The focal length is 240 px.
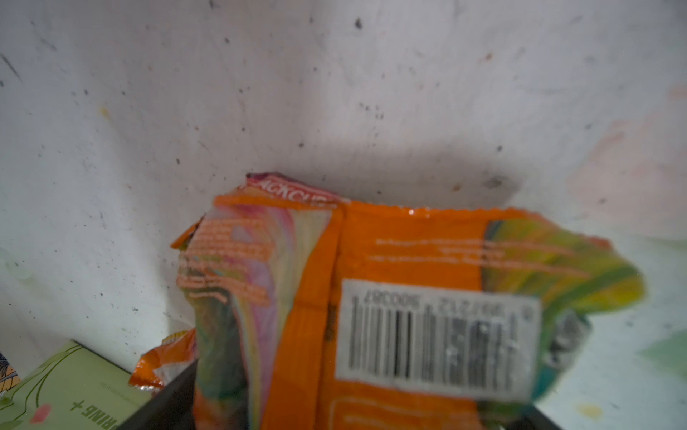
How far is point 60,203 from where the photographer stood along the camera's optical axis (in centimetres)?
13.9

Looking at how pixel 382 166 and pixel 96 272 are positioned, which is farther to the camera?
pixel 96 272

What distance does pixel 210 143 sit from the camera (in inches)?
3.59

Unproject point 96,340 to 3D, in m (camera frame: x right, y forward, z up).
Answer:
(-0.220, 0.219, -0.095)

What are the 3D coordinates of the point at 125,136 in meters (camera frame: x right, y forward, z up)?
(-0.090, 0.102, 0.037)

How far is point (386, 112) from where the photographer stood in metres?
0.069

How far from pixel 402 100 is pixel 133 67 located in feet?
0.316

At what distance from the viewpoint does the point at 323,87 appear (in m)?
0.071

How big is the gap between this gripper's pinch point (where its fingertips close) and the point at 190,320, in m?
0.108

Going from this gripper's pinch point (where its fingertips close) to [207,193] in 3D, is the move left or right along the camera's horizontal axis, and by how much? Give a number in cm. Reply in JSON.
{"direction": "left", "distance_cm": 5.4}

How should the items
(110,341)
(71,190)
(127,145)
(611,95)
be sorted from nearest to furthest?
(611,95) < (127,145) < (71,190) < (110,341)

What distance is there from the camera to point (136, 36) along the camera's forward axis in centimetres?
8.1

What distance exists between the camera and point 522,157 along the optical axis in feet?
0.210

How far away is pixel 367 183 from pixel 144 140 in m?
0.095

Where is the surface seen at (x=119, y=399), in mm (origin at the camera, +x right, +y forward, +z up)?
(-182, 201, -133)

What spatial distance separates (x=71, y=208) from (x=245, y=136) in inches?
5.18

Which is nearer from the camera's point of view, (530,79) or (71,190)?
(530,79)

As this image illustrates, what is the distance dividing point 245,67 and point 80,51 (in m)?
0.071

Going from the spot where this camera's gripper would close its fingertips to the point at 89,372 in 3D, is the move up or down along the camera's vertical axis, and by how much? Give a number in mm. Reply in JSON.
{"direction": "down", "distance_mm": 69}

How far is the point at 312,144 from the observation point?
0.261 ft

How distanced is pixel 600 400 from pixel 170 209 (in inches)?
7.53

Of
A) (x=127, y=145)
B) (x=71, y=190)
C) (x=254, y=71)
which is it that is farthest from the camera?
(x=71, y=190)

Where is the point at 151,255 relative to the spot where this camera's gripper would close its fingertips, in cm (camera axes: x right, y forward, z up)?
(-10.2, 4.0, 3.6)

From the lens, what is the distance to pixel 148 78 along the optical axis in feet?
0.285

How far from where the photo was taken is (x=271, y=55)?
72 millimetres

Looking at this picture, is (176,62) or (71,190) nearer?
(176,62)
